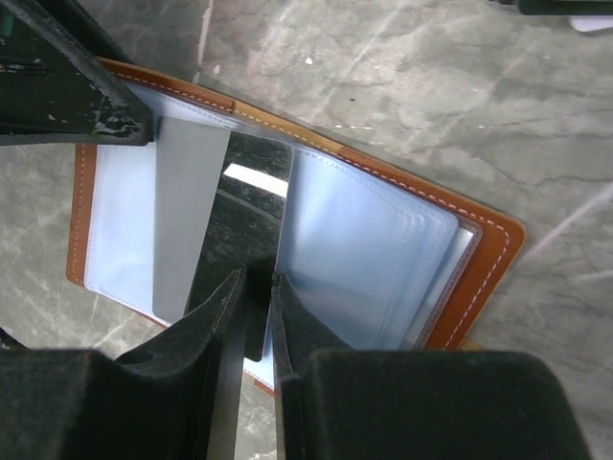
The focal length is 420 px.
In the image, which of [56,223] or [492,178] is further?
[56,223]

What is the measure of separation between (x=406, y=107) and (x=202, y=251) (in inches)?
3.58

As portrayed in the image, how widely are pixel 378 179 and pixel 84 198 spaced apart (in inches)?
5.41

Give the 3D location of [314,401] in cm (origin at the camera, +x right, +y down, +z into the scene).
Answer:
(0.1, 1.3, 3.1)

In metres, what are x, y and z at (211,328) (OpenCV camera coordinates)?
(-0.021, 0.021, 0.090)

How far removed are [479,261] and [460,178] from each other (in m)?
0.025

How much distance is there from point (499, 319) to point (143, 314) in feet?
0.492

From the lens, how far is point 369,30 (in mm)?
126

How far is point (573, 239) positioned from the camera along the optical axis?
4.67 inches

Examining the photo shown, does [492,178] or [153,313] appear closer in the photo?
[492,178]

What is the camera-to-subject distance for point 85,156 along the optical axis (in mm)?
180

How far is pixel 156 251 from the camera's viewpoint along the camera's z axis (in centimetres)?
17.2

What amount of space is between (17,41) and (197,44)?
0.194 feet

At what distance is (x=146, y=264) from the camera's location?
0.580 ft

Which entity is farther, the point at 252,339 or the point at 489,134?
the point at 252,339

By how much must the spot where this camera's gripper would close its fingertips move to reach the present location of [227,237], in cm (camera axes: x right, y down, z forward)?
(-1.3, -1.5, 0.7)

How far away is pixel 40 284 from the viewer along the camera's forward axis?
0.742ft

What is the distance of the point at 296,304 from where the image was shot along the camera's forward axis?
4.32 inches

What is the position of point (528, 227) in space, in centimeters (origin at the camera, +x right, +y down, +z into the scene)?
(6.2, -0.1, 12.2)

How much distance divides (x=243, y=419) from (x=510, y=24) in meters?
0.177

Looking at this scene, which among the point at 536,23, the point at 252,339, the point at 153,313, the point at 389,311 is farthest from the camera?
the point at 153,313

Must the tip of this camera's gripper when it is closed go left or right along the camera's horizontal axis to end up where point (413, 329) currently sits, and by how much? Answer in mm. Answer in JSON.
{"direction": "right", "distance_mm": 51}

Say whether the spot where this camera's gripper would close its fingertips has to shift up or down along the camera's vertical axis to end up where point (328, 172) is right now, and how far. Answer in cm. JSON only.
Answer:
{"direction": "up", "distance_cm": 3.6}

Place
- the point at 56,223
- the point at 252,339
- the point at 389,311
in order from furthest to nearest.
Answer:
the point at 56,223 > the point at 252,339 > the point at 389,311

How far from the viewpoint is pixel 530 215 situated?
0.398 feet

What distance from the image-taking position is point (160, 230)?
0.553ft

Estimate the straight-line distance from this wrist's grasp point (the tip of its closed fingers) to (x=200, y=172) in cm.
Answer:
4.6
